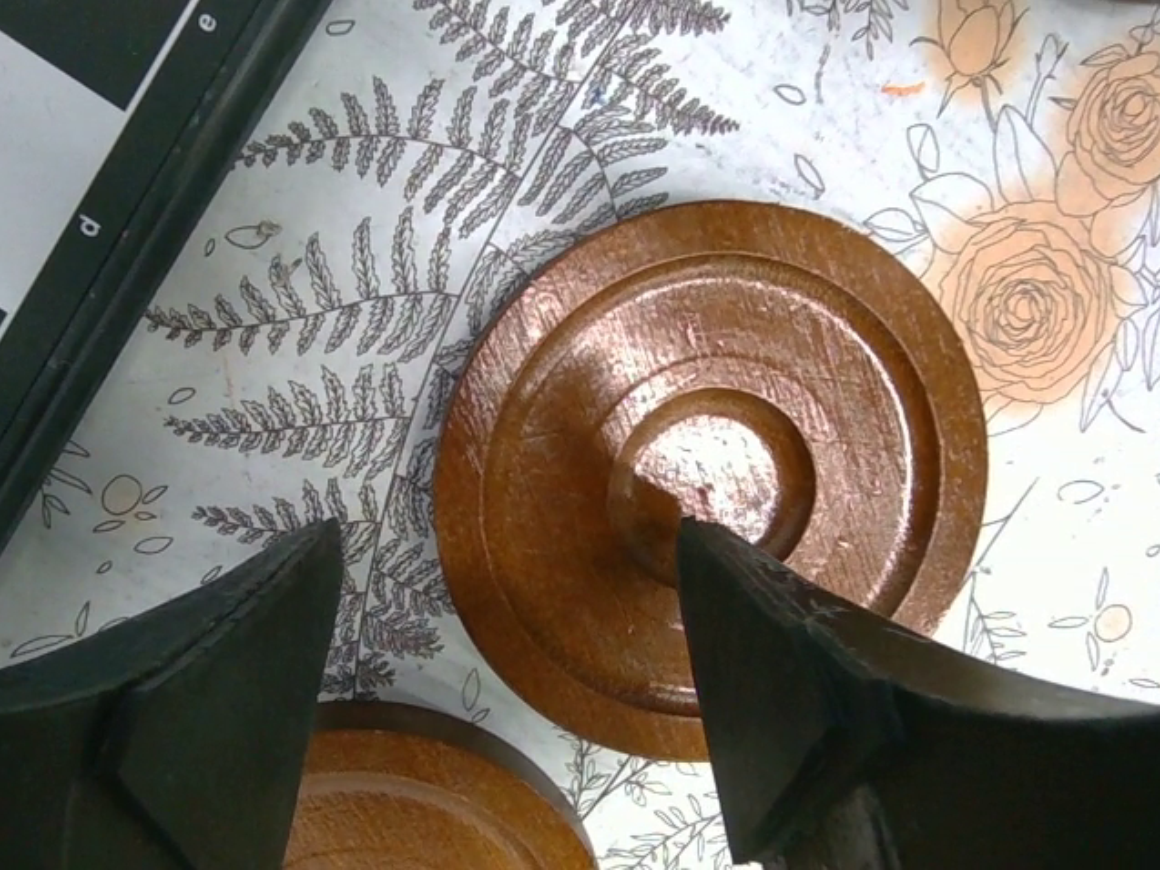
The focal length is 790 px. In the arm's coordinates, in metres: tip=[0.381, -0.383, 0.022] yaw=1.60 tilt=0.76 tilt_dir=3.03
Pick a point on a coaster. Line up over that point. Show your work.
Coaster: pixel (716, 377)
Where the gripper would land: (513, 539)
Error right in the image ≈ 0.038 m
Error up in the image ≈ 0.031 m
Image right, in the arm's axes = (cos(yaw), sin(yaw)) = (cos(1.60), sin(1.60)) = (-0.029, 1.000)
Image up, in the arm's axes = (-sin(yaw), cos(yaw)) = (-1.000, -0.029)
Move = error right × image right + error up × image up = 0.038 × (-0.029, 1.000) + 0.031 × (-1.000, -0.029) = (-0.032, 0.037) m
Target = tip + move = (0.381, -0.383) + (-0.032, 0.037) = (0.349, -0.346) m
Length of the move = √((-0.032)² + 0.037²) = 0.049 m
Already lined up (within 0.02 m)? 0.049 ≥ 0.02, so no
